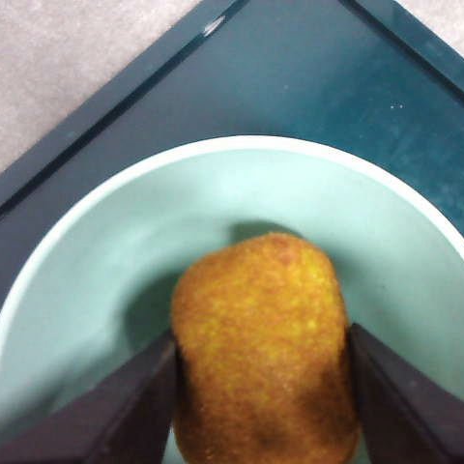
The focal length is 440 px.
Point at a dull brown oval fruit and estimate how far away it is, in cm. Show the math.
Position in the image: (257, 311)
Opposite edges: (181, 350), (346, 347)
Size in pixels = sqrt((346 - 181)^2 + (350 - 347)^2) = 165 px
Physical size: about 4.1 cm
Depth = focal length * physical size / size in pixels = 440 * 4.1 / 165 = 10.9 cm
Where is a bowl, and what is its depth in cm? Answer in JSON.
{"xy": [86, 304], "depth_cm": 12.6}
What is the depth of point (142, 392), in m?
0.090
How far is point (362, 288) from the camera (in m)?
0.144
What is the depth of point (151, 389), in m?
0.095
